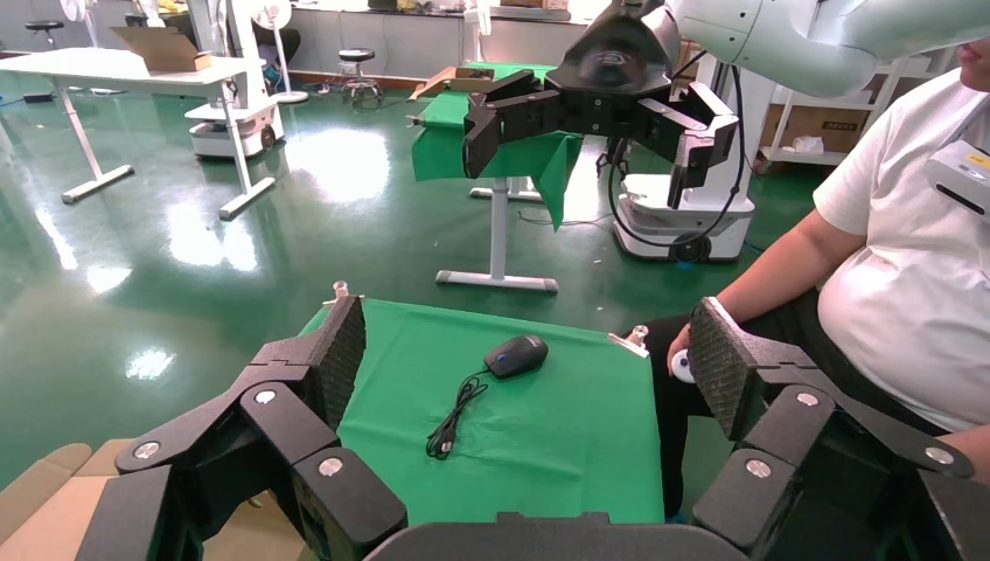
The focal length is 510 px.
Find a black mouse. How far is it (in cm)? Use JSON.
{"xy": [515, 354], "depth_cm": 80.1}
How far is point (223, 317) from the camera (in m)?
2.304
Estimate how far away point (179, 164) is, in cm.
372.3
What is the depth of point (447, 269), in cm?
273.9
